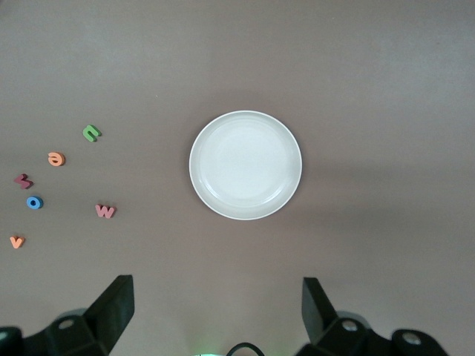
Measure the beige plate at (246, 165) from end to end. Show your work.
Actual size ≈ 20.0 cm
Endpoints: (188, 165), (302, 165)
Size in pixels = 302 - 188 = 114 px
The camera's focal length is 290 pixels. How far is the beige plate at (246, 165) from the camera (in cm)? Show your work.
Depth = focal length × actual size / size in pixels = 290 × 20.0 / 114 = 50.9 cm
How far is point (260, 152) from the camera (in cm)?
52.0
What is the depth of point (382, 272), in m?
0.59
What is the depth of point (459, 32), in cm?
46.7
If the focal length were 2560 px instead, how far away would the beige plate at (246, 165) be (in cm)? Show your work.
Depth = focal length × actual size / size in pixels = 2560 × 20.0 / 114 = 449.1 cm
